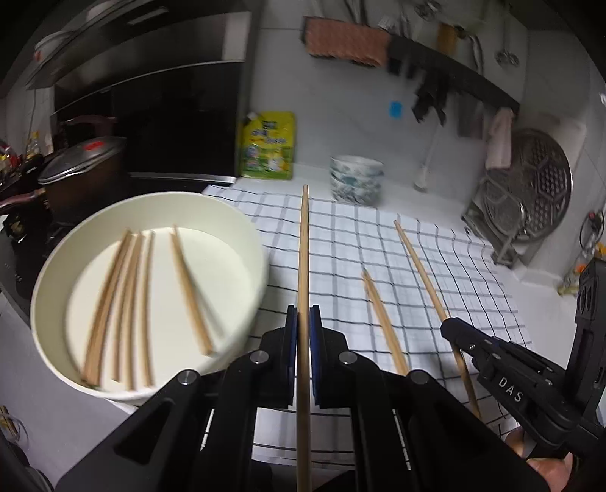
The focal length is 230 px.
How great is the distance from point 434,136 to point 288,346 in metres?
0.62

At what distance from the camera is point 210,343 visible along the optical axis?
0.20 m

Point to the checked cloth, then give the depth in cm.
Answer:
(455, 265), 39.7 cm

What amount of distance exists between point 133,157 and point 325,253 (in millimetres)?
600

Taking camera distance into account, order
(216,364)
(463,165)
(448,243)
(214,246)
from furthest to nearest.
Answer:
(463,165) > (448,243) > (214,246) > (216,364)

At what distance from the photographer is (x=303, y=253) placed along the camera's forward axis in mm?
157

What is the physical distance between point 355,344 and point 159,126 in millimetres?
631

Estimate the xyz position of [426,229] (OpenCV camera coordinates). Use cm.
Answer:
(26.6, -5.3, 44.8)

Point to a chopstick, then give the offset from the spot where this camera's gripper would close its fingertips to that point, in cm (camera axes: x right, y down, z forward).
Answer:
[303, 265], offset (0.1, -2.7, 1.9)

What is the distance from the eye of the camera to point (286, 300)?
284 millimetres

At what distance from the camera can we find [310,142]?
1.757ft

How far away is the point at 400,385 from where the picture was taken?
0.07m

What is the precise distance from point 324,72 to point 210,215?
1.402ft

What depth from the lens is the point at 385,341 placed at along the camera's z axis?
0.833ft

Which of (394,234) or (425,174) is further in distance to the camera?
(425,174)

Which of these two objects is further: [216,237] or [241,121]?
[241,121]

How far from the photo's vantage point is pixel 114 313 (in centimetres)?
19.3

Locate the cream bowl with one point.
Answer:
[49, 288]

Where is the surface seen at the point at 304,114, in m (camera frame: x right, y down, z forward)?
(0.003, -0.338, 0.492)

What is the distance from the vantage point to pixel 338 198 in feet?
1.65
